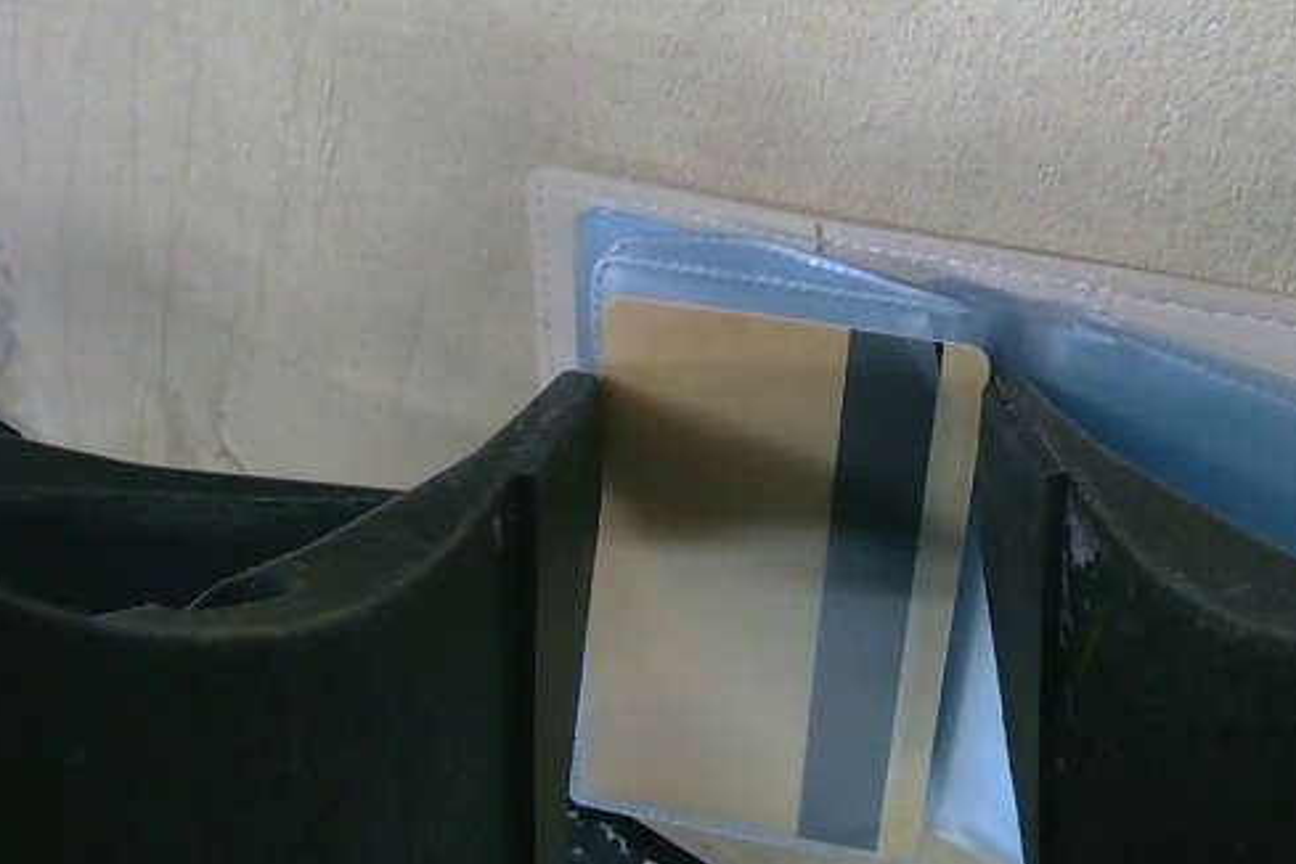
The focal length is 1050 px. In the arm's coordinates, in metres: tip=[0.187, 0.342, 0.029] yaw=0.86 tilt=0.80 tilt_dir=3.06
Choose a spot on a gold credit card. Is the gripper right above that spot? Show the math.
Gold credit card: pixel (788, 475)
Going straight down, the gripper lands at: (793, 395)
Error right in the image ~ 0.002 m
Error up in the image ~ -0.010 m
Image right, in the arm's axes = (cos(yaw), sin(yaw)) = (cos(0.86), sin(0.86)) = (0.652, 0.758)
Image up, in the arm's axes = (-sin(yaw), cos(yaw)) = (-0.758, 0.652)
Move = error right * image right + error up * image up = 0.002 * (0.652, 0.758) + (-0.010) * (-0.758, 0.652) = (0.009, -0.005) m
Goal = tip + move = (0.187, 0.342) + (0.009, -0.005) = (0.196, 0.337) m
Distance to move = sqrt(0.009**2 + (-0.005)**2) = 0.010 m
Lined up (within 0.02 m)? 0.010 < 0.02, so yes
